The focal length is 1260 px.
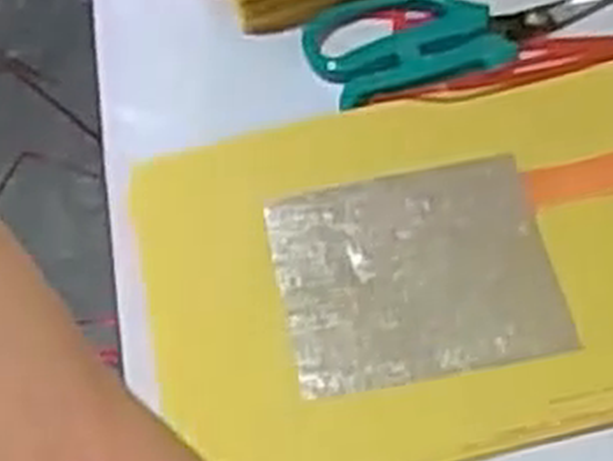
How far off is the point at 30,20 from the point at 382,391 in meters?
1.63

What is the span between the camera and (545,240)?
0.49 metres

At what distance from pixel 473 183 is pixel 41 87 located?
1402mm

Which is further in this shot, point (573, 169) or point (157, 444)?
point (573, 169)

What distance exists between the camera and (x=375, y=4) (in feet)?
1.85

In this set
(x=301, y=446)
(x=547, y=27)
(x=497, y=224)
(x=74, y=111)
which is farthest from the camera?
(x=74, y=111)

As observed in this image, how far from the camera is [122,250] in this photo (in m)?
0.51

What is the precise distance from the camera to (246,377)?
1.498ft

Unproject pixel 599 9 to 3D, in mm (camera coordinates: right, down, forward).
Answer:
(134, -101, 566)

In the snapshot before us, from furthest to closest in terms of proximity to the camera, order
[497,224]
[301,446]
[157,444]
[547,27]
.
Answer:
[547,27], [497,224], [301,446], [157,444]

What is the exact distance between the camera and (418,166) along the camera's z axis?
19.91 inches

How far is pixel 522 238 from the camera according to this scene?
1.600 feet

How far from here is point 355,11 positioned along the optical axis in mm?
565

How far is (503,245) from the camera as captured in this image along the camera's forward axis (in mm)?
486

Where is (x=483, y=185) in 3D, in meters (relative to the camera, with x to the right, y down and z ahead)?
(0.071, -0.018, 0.502)

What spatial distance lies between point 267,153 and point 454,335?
0.11 m

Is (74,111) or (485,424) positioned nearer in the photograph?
(485,424)

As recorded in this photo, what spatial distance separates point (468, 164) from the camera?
0.51m

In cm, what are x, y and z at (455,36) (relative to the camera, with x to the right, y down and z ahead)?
(6.6, -8.6, 54.9)

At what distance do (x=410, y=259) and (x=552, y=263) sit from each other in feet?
0.18

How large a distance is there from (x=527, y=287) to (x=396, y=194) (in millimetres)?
65

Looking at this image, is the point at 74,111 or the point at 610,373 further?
the point at 74,111
